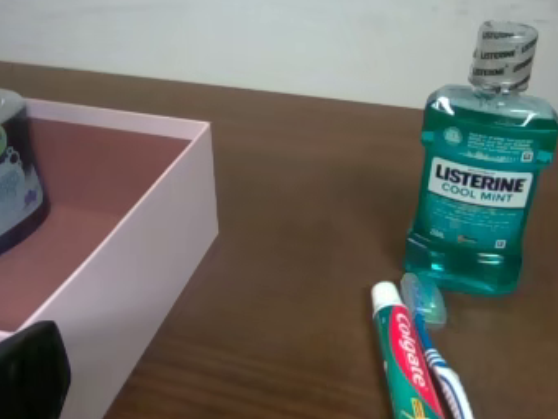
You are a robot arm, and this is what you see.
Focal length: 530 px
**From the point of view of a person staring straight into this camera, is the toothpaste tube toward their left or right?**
Left

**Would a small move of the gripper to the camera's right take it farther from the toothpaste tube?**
No

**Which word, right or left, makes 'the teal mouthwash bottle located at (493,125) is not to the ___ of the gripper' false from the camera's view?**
Right

